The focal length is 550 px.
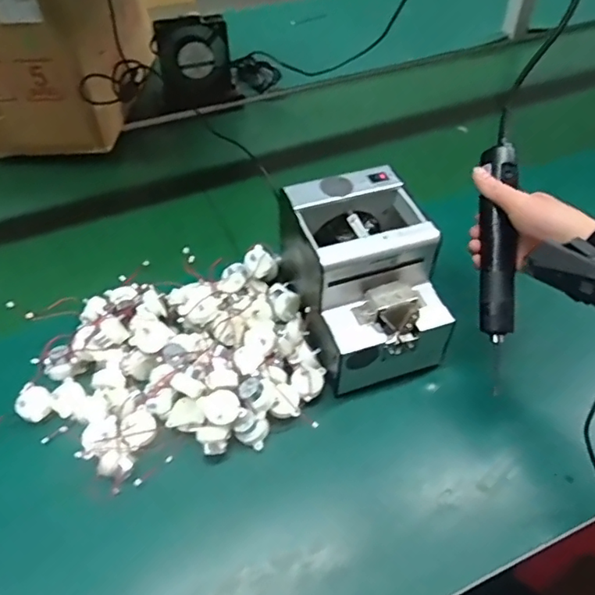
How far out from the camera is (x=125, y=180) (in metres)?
0.84

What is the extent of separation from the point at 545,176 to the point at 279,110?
1.883ft

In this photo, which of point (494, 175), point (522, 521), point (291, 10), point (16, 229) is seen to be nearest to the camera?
point (522, 521)

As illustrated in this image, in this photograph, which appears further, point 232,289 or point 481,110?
point 481,110

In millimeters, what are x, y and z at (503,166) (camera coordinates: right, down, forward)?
(215, -137, 569)

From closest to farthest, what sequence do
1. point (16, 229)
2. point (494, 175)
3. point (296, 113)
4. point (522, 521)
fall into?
point (522, 521), point (494, 175), point (16, 229), point (296, 113)

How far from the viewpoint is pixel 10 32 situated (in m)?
0.73

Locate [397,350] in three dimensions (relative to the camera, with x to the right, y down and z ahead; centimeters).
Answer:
(10.0, 5.3, 54.4)

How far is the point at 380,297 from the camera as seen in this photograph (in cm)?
53.4

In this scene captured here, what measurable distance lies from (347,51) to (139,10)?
0.48m

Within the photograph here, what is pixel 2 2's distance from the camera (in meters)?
0.70

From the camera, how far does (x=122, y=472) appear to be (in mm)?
505

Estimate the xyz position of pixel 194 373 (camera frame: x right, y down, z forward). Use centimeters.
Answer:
(-10.0, 7.4, 52.9)

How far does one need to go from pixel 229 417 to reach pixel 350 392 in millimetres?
134

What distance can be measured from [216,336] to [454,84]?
3.512 ft

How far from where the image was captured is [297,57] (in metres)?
1.35

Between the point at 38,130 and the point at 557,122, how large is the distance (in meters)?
0.92

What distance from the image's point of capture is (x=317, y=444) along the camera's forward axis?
21.31 inches

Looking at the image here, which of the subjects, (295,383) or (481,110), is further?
(481,110)

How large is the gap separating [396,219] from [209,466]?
12.54 inches

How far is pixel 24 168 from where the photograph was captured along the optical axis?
875 mm

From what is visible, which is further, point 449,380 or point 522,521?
point 449,380

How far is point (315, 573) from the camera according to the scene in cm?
46.6
